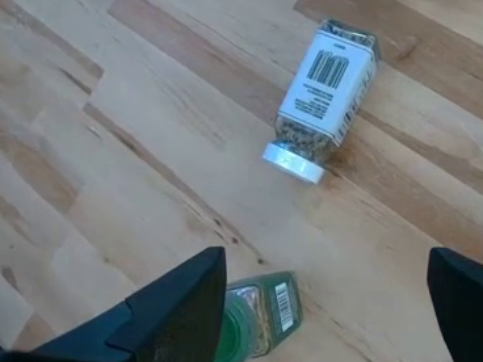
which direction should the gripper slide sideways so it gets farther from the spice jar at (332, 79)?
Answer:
left
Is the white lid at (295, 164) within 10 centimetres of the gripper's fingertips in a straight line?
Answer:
no
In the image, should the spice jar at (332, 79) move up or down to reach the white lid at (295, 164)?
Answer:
down
